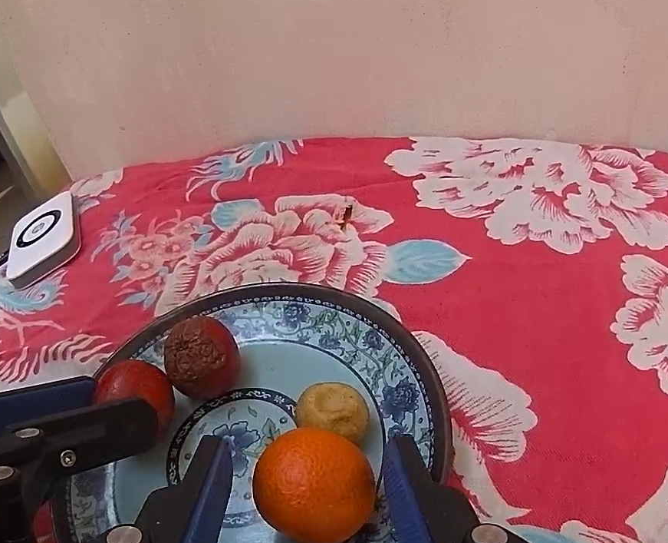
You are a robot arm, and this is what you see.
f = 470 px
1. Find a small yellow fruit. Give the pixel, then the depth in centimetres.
(333, 414), 13.8cm
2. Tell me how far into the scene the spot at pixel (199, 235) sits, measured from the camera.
Approximately 26.9cm.
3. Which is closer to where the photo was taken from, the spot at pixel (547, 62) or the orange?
The orange is closest.
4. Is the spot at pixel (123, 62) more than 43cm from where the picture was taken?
nope
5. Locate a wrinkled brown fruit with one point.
(200, 356)
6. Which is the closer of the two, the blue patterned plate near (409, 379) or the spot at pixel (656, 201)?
the blue patterned plate near (409, 379)
